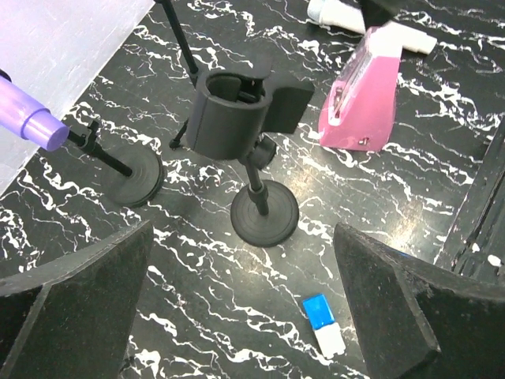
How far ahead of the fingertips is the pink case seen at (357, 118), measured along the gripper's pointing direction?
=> 28.0 cm
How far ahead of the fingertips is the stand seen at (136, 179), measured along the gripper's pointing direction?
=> 27.5 cm
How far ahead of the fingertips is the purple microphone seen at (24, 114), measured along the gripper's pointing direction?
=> 11.1 cm
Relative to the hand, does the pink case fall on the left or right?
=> right
